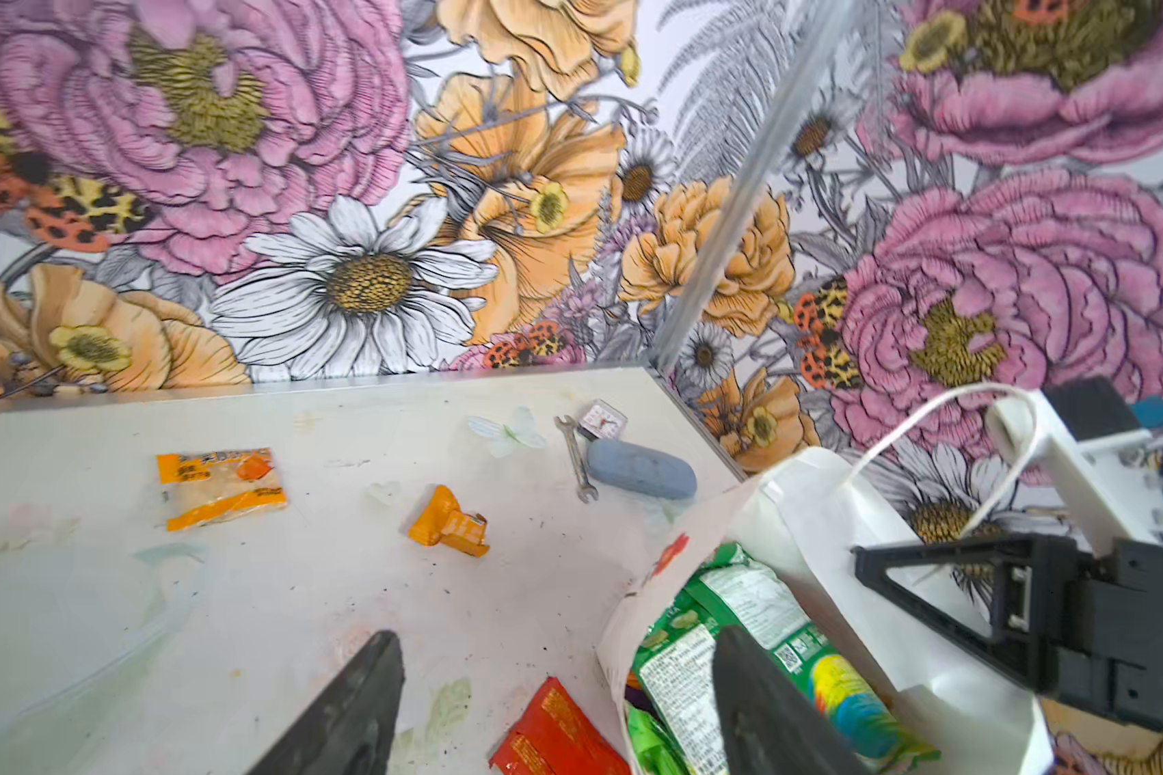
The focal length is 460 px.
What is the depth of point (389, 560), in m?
0.463
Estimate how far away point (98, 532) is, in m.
0.403
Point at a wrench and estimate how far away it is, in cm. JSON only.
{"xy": [566, 422], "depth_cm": 69.8}
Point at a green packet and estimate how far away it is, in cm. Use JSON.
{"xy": [735, 593], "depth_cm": 29.8}
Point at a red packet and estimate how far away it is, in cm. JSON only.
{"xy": [566, 770], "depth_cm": 37.1}
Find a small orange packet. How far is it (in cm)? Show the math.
Position in the image: (219, 485)
Endpoints: (217, 451), (227, 519)
Apparent size = √((227 - 217)² + (519 - 451)²) = 69 px
Actual size ≈ 6.3 cm
Distance = focal length × actual size / apparent size = 460 × 6.3 / 69 = 42.0 cm
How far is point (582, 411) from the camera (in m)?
0.737
